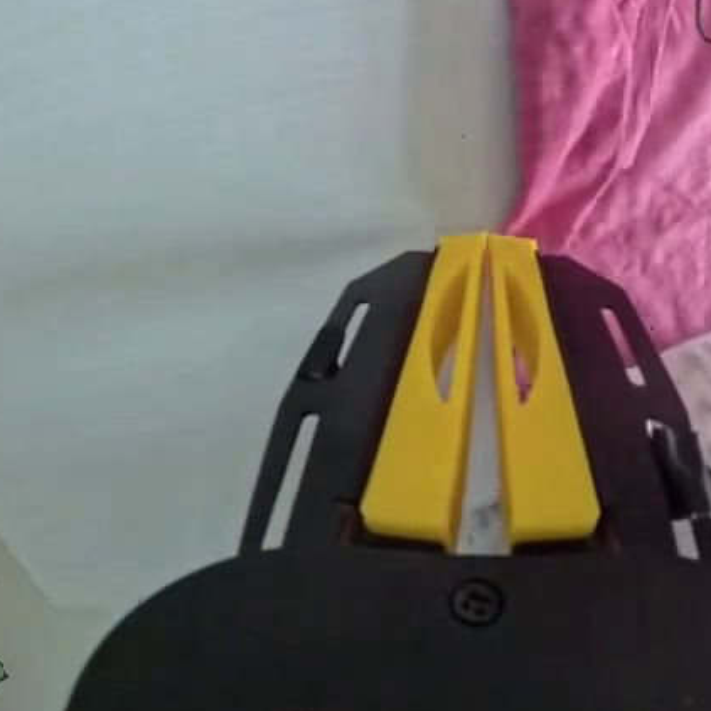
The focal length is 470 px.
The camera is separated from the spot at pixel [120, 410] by 23.0 cm.
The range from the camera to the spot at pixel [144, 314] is 21.2 cm.
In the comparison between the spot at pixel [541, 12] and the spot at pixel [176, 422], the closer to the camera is the spot at pixel [541, 12].
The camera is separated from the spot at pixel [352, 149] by 19.3 cm.
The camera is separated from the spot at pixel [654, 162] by 21.3 cm.
